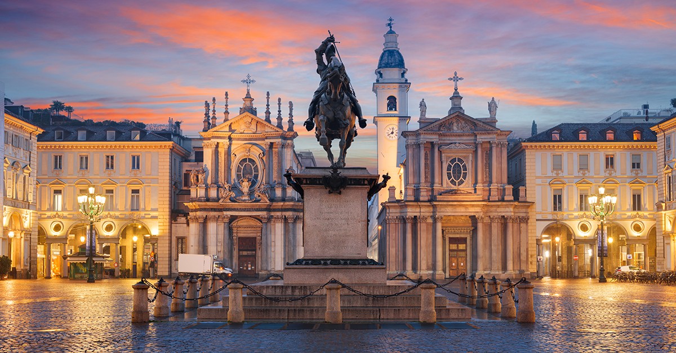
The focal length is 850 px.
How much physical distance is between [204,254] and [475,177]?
2605 centimetres

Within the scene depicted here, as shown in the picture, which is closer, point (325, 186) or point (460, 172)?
point (325, 186)

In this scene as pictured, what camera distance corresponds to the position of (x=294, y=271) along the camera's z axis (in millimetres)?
23250

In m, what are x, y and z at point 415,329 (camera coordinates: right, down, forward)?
(1.88, 3.72, 20.59)

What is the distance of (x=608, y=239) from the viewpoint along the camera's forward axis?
74562mm

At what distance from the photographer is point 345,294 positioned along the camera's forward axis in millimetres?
22844

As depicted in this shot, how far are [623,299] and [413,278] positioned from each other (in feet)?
127

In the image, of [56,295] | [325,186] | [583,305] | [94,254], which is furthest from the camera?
[94,254]

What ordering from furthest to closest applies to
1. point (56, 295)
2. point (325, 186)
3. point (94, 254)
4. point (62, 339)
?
1. point (94, 254)
2. point (56, 295)
3. point (325, 186)
4. point (62, 339)

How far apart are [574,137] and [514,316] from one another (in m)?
58.5

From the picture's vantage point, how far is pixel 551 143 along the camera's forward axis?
258ft

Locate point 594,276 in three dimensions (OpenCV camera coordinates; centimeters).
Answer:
(2271, 887, 7506)

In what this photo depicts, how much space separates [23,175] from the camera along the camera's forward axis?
2803 inches

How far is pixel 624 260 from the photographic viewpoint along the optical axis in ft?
253

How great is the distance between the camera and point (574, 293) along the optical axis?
141 ft

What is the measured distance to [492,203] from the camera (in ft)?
252

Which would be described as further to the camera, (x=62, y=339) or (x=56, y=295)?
(x=56, y=295)

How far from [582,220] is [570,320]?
185ft

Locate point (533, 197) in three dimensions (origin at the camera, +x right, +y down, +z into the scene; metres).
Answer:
(18.16, 1.99, 78.94)

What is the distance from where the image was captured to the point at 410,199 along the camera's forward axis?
78.6 m

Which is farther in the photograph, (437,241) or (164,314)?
(437,241)

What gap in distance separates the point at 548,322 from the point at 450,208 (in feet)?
178

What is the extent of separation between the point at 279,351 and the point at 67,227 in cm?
6759
